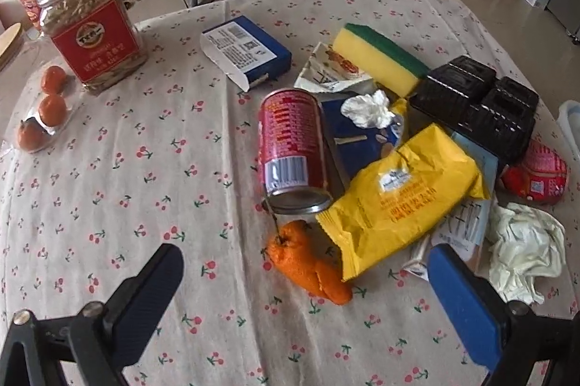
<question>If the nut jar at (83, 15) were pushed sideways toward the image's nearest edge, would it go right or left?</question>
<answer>Left.</answer>
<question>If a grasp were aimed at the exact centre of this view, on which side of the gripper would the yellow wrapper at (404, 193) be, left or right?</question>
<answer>Right.</answer>
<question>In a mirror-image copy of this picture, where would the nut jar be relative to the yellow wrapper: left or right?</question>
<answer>Right.</answer>
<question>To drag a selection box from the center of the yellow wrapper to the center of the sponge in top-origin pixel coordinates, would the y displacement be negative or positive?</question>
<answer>Negative.</answer>
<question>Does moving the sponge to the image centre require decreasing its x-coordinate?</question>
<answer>Yes.</answer>
